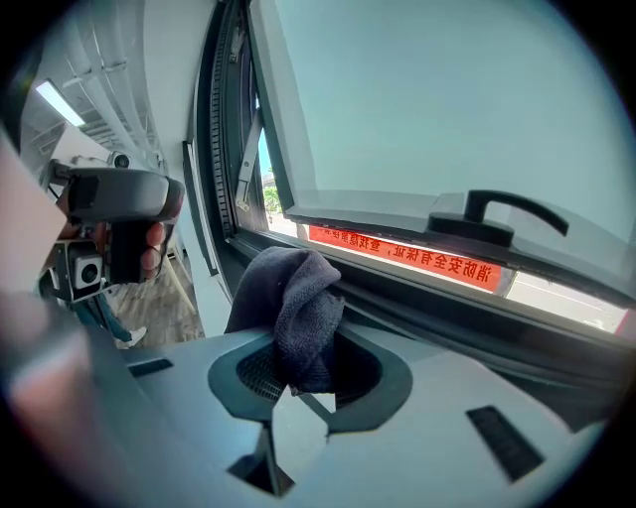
[request] Does the photo show a frame rail? (yes/no)
[reply] Yes
